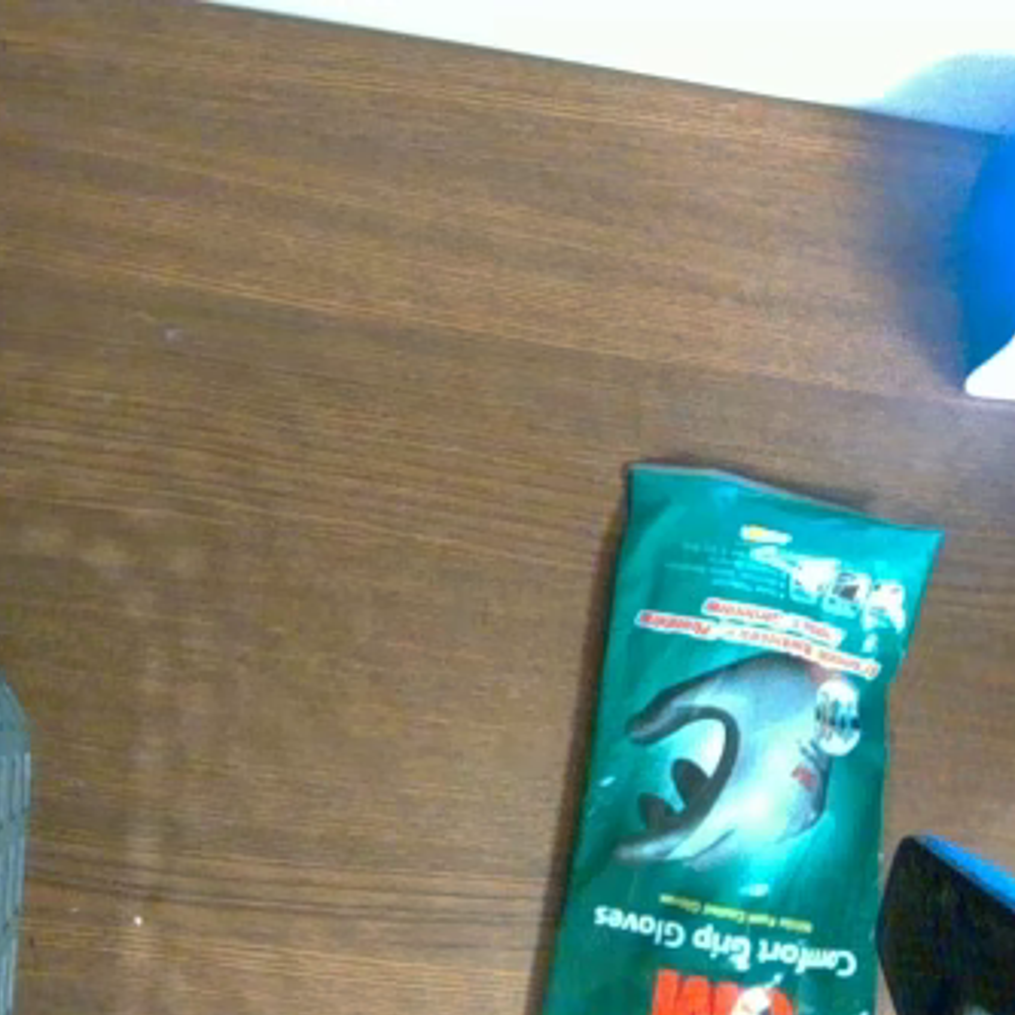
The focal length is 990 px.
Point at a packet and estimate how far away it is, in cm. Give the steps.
Position in the image: (711, 989)
Edges: (585, 778), (878, 820)
Span in pixels = sqrt((878 - 585)^2 + (820 - 778)^2) = 296 px
True span ≈ 12.7 cm
Distance = focal length * true span / span in pixels = 990 * 12.7 / 296 = 42.5 cm
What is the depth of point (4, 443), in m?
0.439
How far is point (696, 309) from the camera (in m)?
0.475
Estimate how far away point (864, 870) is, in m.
0.420
